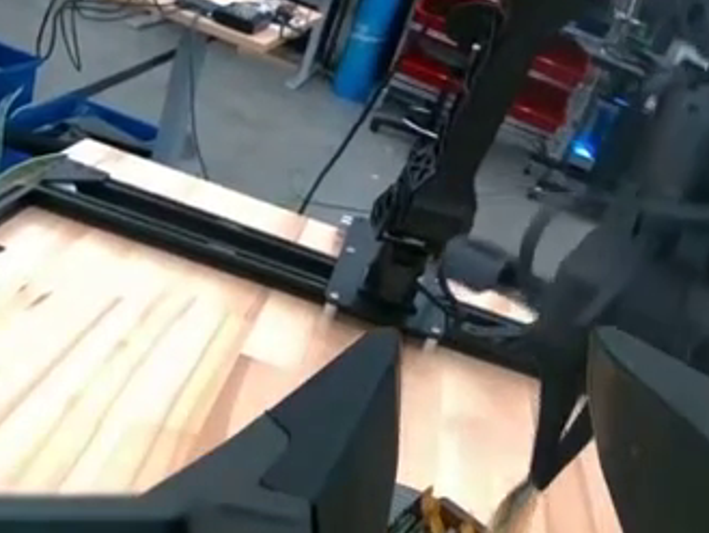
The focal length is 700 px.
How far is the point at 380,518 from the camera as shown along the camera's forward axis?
0.091 metres

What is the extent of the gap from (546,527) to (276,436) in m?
0.533

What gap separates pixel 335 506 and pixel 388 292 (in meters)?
0.642

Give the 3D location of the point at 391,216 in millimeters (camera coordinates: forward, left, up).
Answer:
(676, -37, 48)

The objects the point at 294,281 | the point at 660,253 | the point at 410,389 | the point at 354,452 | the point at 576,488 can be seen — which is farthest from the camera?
the point at 294,281

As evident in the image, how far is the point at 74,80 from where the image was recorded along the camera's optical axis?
317.8 cm

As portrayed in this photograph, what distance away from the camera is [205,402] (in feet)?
1.813

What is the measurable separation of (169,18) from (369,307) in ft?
4.767

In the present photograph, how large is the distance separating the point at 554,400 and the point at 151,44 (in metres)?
3.955

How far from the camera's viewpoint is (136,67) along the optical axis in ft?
11.627

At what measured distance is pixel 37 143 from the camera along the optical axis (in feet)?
7.999

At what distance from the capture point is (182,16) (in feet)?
6.102

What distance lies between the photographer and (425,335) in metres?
0.710

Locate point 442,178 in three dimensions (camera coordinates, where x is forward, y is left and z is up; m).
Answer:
(0.624, -0.081, 0.080)

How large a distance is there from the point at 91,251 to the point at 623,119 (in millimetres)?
3712

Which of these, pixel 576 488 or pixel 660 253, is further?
pixel 576 488

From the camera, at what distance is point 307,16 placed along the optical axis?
7.558ft

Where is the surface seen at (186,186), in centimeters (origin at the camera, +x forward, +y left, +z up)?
(83.0, 19.1, 9.3)

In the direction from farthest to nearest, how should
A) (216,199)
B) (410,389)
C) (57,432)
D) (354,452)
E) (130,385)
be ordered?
(216,199) → (410,389) → (130,385) → (57,432) → (354,452)

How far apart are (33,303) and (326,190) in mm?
2655

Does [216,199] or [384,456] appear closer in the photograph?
[384,456]

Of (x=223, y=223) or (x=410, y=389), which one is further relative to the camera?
(x=223, y=223)

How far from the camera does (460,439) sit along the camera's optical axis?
60.7cm
